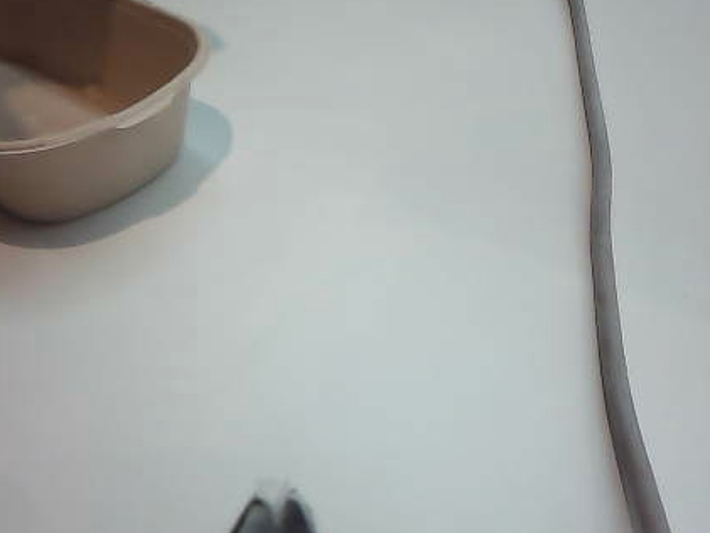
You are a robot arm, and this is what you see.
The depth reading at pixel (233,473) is 0.220 meters.
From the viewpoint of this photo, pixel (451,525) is 0.209 meters away.
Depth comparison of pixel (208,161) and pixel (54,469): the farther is pixel (208,161).
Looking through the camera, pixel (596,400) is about 0.238 meters away.
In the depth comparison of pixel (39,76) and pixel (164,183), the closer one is pixel (164,183).
